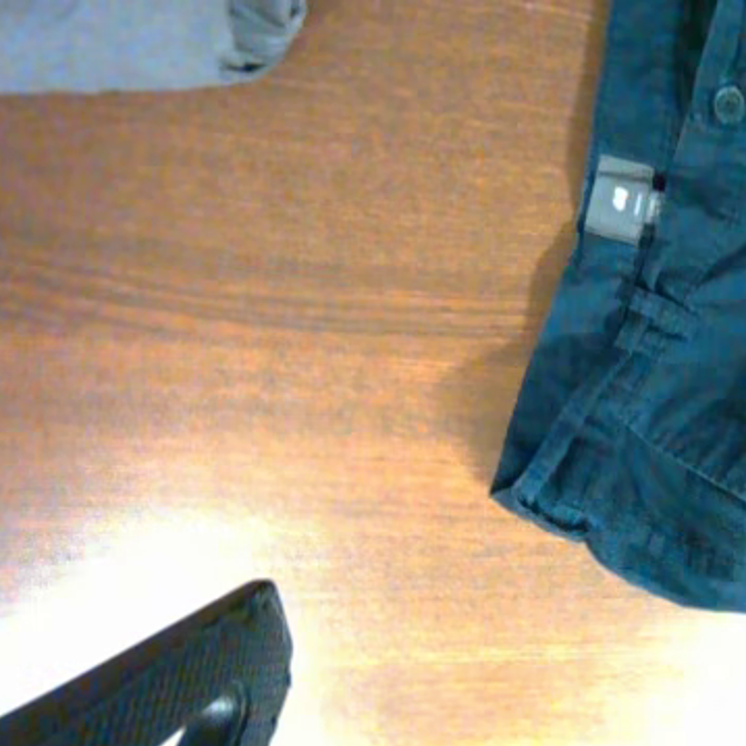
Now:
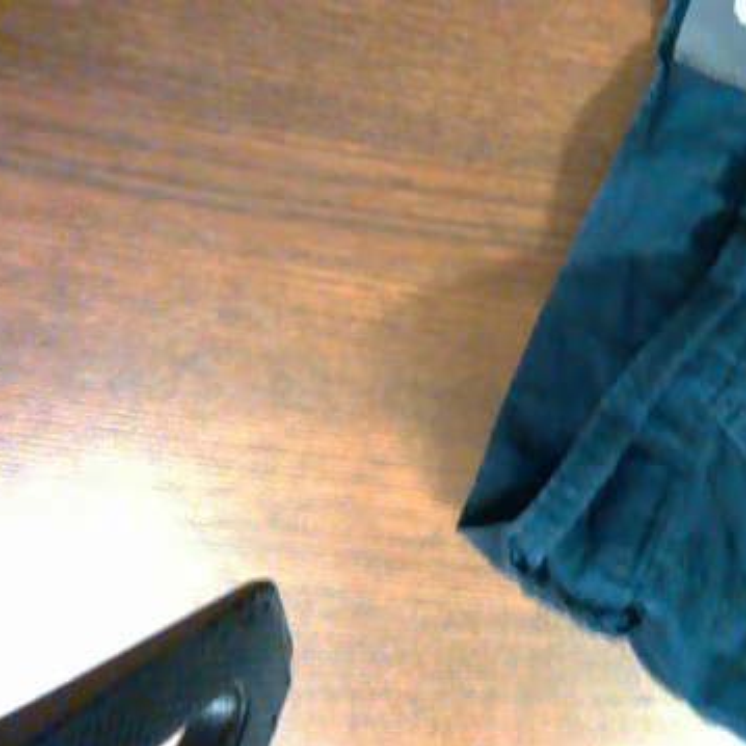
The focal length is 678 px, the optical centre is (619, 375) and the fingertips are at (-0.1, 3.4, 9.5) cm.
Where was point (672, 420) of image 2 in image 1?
[598, 424]
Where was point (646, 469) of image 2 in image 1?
[585, 451]
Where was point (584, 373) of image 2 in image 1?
[552, 402]
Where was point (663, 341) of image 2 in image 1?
[589, 382]
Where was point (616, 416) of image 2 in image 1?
[566, 423]
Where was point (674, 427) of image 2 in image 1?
[599, 427]
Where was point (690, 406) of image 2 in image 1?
[608, 416]
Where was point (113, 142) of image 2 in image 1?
[296, 304]
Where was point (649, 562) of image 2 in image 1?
[588, 496]
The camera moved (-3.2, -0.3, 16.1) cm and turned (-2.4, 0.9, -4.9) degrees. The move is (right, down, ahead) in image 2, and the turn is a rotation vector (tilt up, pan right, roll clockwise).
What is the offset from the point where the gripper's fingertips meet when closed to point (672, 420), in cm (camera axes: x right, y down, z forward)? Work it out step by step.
Same point in image 1: (598, 424)
Lens distortion: small
With the camera's turn undone = (598, 424) rotated by (2.4, -0.9, 4.9) degrees = (585, 393)
Disparity in x = 585 - 672 = -87 px
Pixels from centre = 585 - 619 = -34 px
Depth = (focal length · move right - pixels from centre · move ahead) / disparity = (678 · (-3.2) - (-34) · 16.1) / (-87) = (-2169.6 - (-547.4)) / (-87) = -1622.2 / (-87) = 18.6 cm
Right of the camera = (x - centre x) · depth / focal length = (672 - 619) · 18.6 / 678 = 1.5 cm
Down from the camera = (y - centre y) · depth / focal length = (420 - 375) · 18.6 / 678 = 1.2 cm
Offset = (right, down, depth) - fingertips = (1.5, 1.2, 18.6) - (-0.1, 3.4, 9.5) = (1.6, -2.2, 9.1) cm
Would the fingertips close on that exact spot? no
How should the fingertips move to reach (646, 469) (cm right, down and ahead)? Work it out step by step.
Same point in image 1: (585, 451)
Lens distortion: small
With the camera's turn undone = (585, 451) rotated by (2.4, -0.9, 4.9) degrees = (569, 419)
Disparity in x = 569 - 646 = -77 px
Pixels from centre = 569 - 619 = -50 px
Depth = (focal length · move right - pixels from centre · move ahead) / disparity = (678 · (-3.2) - (-50) · 16.1) / (-77) = (-2169.6 - (-805)) / (-77) = -1364.6 / (-77) = 17.7 cm
Right of the camera = (x - centre x) · depth / focal length = (646 - 619) · 17.7 / 678 = 0.7 cm
Down from the camera = (y - centre y) · depth / focal length = (469 - 375) · 17.7 / 678 = 2.5 cm
Offset = (right, down, depth) - fingertips = (0.7, 2.5, 17.7) - (-0.1, 3.4, 9.5) = (0.8, -0.9, 8.2) cm
Would the fingertips close on that exact spot? no
